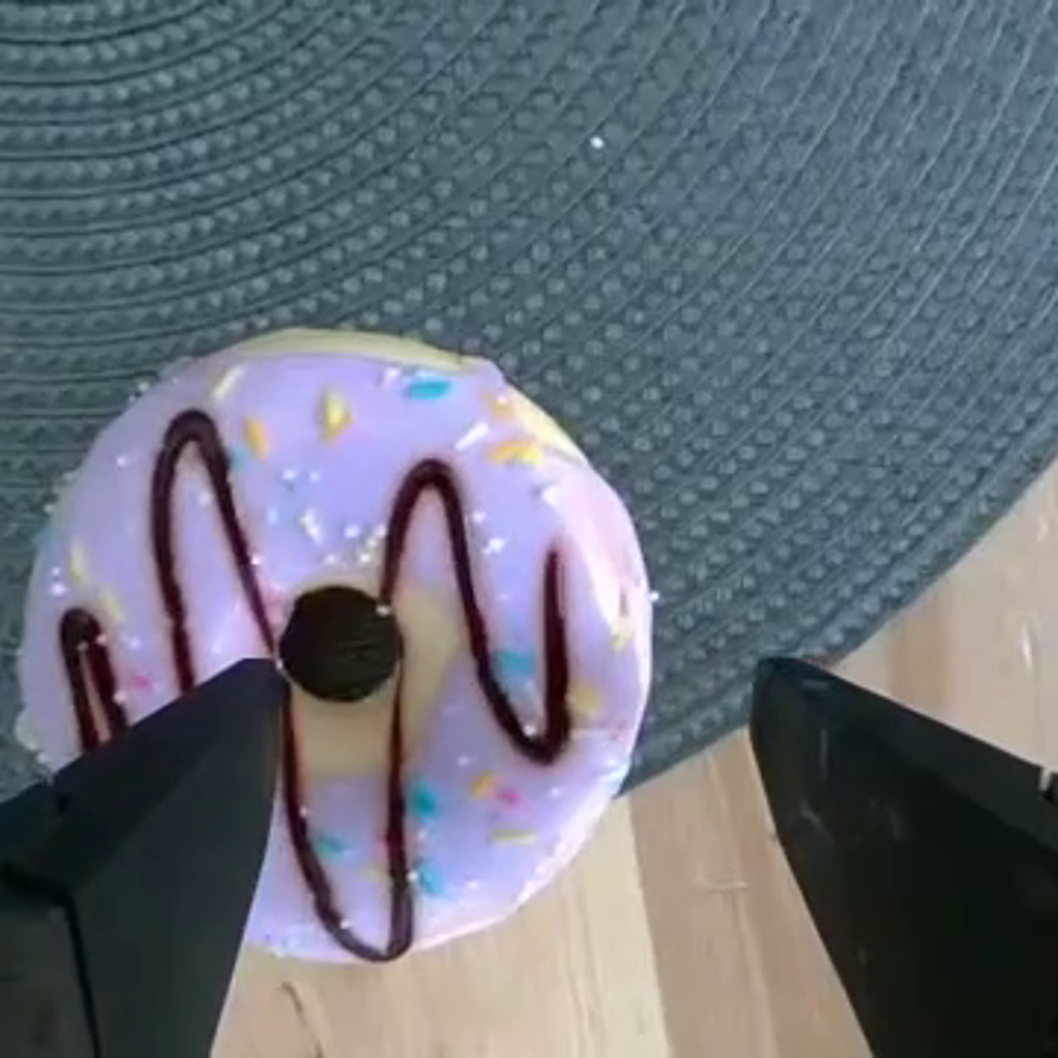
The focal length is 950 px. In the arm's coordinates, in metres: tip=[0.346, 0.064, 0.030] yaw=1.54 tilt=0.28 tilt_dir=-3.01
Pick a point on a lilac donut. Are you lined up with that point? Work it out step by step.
Lilac donut: at (339, 639)
Spot straight below the gripper: (527, 670)
Error right in the image ≈ -0.025 m
Error up in the image ≈ 0.003 m
Image right, in the arm's axes = (cos(yaw), sin(yaw)) = (cos(1.54), sin(1.54)) = (0.031, 1.000)
Image up, in the arm's axes = (-sin(yaw), cos(yaw)) = (-1.000, 0.031)
Move = error right × image right + error up × image up = -0.025 × (0.031, 1.000) + 0.003 × (-1.000, 0.031) = (-0.004, -0.025) m
New position = tip + move = (0.346, 0.064) + (-0.004, -0.025) = (0.342, 0.039) m
Length of the move = √((-0.004)² + (-0.025)²) = 0.025 m
Lined up (within 0.02 m)? 0.025 ≥ 0.02, so no
